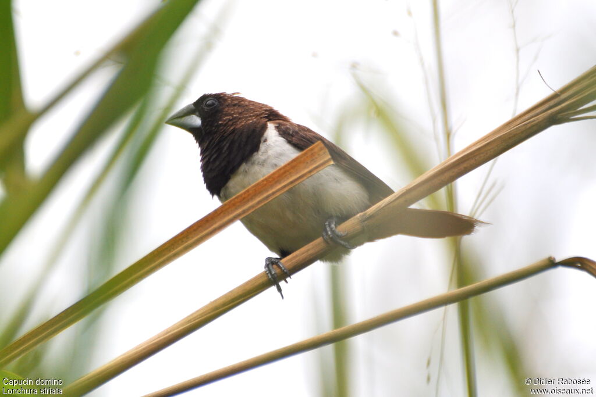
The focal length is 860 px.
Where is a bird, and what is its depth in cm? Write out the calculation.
Location: (304, 204)
Edge pixels: (168, 118), (468, 232)
Apparent span = √((468 - 168)² + (232 - 118)²) = 321 px
Real span ≈ 10.3 cm
Distance from the camera = focal length × real span / apparent span = 860 × 10.3 / 321 = 27.6 cm
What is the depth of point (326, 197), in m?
0.270
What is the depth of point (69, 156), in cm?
13.8
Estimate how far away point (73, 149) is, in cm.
13.8
